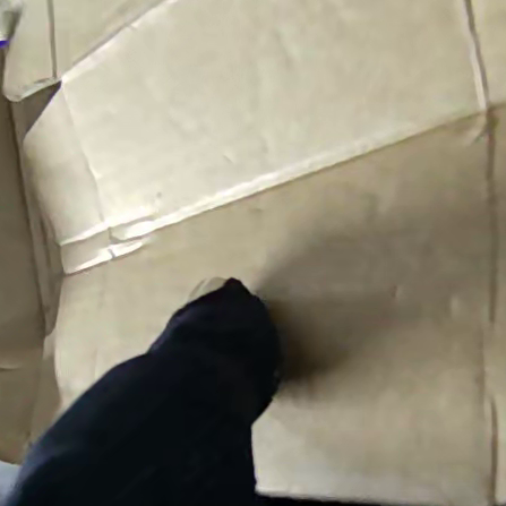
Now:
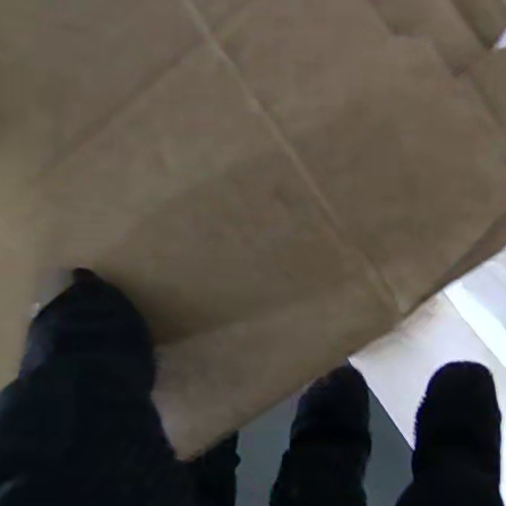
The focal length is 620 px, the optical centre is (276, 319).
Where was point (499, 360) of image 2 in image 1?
hidden
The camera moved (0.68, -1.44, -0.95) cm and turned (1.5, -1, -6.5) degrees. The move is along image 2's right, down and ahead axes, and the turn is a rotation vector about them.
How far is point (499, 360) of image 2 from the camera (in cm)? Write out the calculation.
In image 1: hidden, so can't triangulate
Depth ≈ 72.9 cm
